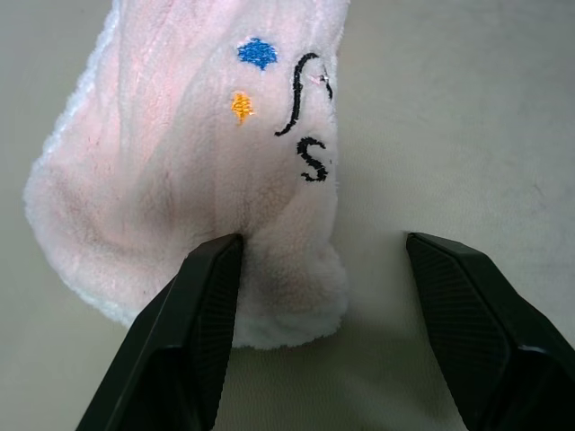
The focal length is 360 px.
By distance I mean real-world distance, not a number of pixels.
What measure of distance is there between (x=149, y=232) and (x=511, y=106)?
117 millimetres

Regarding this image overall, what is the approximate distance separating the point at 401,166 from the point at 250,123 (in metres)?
0.047

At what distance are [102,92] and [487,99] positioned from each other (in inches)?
4.95

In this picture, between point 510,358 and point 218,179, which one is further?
point 218,179

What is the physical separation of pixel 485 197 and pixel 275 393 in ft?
0.265

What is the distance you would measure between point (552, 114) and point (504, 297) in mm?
75

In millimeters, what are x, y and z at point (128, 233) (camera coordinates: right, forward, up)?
(-45, 99, -5)

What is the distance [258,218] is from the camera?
0.092 metres

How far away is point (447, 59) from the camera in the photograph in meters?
0.119

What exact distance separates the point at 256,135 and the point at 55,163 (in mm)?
65

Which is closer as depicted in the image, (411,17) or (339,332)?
(339,332)

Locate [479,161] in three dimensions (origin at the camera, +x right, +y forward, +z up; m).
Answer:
(0.059, 0.107, 0.017)

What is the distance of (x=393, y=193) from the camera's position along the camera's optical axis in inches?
4.16

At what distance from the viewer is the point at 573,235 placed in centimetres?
9.6

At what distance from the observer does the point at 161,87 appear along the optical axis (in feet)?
0.356

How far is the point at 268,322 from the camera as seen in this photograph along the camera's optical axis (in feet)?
0.292

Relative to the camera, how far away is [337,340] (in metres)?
0.090

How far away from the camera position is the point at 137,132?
0.107 meters

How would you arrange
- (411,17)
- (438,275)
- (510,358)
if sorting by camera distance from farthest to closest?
(411,17), (438,275), (510,358)

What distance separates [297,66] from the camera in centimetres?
10.3

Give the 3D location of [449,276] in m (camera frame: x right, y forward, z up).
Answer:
(0.036, 0.077, -0.013)

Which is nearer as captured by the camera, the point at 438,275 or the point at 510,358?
the point at 510,358

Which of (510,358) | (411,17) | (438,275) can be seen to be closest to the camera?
(510,358)
